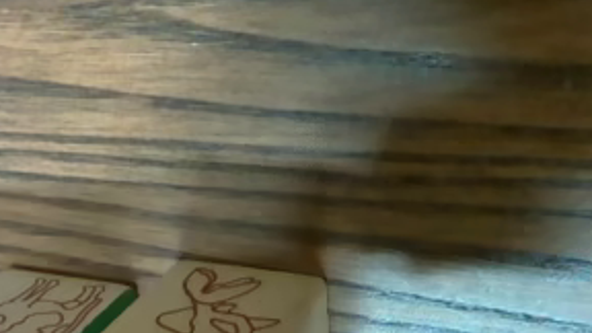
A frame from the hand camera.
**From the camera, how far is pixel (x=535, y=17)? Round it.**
9 cm.

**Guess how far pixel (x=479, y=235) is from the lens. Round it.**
11 cm.

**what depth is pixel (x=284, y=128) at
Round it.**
11 cm.

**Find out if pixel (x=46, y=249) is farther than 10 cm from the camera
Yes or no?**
Yes.

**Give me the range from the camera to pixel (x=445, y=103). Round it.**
10 cm.

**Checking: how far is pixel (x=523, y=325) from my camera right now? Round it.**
11 cm.

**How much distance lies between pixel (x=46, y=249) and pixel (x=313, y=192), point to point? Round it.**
6 cm.

